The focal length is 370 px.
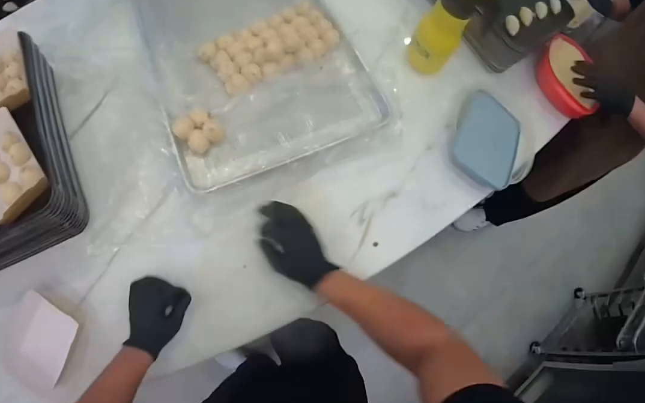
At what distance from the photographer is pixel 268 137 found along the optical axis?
2.057 ft

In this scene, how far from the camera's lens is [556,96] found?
762 millimetres

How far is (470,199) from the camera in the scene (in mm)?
688

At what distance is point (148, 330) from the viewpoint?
508mm

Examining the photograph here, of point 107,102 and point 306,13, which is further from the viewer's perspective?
point 306,13

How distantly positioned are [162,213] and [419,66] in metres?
0.571

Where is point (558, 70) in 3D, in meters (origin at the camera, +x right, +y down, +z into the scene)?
(0.604, -0.284, 0.736)

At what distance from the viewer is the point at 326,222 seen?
63.7 centimetres

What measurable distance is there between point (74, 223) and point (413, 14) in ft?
2.859

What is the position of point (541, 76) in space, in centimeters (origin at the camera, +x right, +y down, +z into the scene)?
(58.1, -28.4, 79.1)

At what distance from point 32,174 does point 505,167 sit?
33.92 inches

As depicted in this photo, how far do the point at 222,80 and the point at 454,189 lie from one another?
48.9 centimetres

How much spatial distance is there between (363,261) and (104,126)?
1.767 ft

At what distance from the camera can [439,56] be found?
0.683 m

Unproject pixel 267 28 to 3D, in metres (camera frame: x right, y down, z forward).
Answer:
(-0.103, -0.342, 0.669)

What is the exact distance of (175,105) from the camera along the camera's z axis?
0.604 metres

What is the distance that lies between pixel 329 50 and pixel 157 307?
22.23 inches

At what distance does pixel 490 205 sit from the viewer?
49.72 inches

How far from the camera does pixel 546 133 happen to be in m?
0.748
